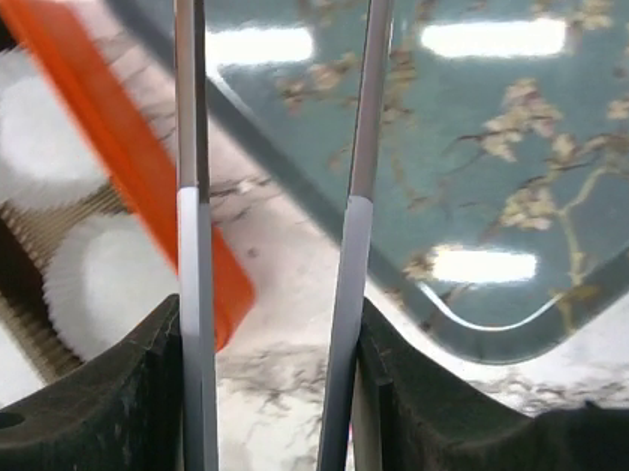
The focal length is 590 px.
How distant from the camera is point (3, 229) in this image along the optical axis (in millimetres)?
321

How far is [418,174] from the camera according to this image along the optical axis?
295mm

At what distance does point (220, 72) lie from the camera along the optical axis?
0.974ft

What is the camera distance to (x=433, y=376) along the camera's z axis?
0.090 m

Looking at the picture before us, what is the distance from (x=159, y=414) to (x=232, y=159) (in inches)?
9.16

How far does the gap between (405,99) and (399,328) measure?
4.70 inches

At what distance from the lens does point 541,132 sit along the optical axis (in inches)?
11.11

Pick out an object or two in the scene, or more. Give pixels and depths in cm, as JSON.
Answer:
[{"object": "teal floral tray", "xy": [535, 93], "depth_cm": 27.8}]

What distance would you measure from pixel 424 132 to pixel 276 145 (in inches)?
2.95

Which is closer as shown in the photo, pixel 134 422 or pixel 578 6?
pixel 134 422

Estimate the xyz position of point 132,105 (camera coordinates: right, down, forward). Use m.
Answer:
(-0.096, -0.069, 0.308)

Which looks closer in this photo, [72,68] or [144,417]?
[144,417]

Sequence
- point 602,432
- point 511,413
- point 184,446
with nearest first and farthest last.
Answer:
1. point 602,432
2. point 511,413
3. point 184,446

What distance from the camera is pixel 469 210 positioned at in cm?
29.6

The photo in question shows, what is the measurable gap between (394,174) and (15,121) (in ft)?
0.671

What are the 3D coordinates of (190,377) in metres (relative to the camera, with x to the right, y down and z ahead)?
(-0.023, 0.027, 0.111)

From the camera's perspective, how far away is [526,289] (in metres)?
0.303

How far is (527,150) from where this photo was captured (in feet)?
0.935
